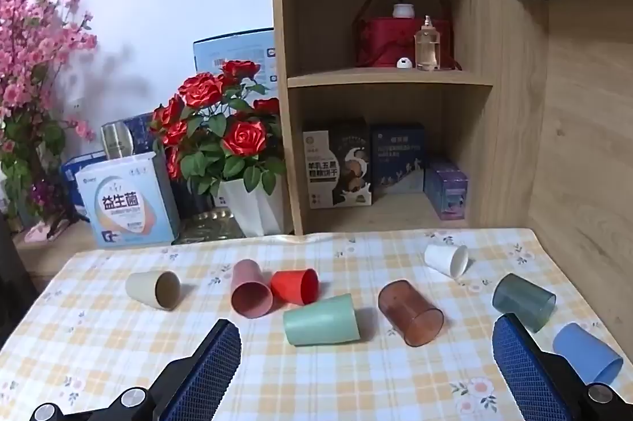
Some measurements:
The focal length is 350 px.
**Question:** Suppose the image is mirrored across its horizontal midline. Is the brown translucent cup @ 412,315 then right or left of centre? Answer in JSON.
**Answer:** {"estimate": "right"}

**Question:** If arms enter from the left and right edges of the photo and the nearer arm always does the grasp, should the right arm take the beige cup @ 157,289? Answer in JSON.
**Answer:** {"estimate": "no"}

**Question:** Is it wrong to say the mint-green cup @ 323,322 isn't to the left of the beige cup @ 157,289? Answer in JSON.
**Answer:** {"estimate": "no"}

**Question:** If a spotlight crossed the photo starting at the left edge, would it light the white cup @ 450,260 before or after lighting the centre? Answer in JSON.
**Answer:** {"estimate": "after"}

**Question:** If x runs from the photo's left edge rightward, is the pink cup @ 253,299's x minus the white cup @ 450,260's x positive? Answer in JSON.
**Answer:** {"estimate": "no"}

**Question:** Which side of the pink cup @ 253,299 is the midpoint between the pink cup @ 253,299 and the brown translucent cup @ 412,315, left or right? Answer in JSON.
**Answer:** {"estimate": "right"}

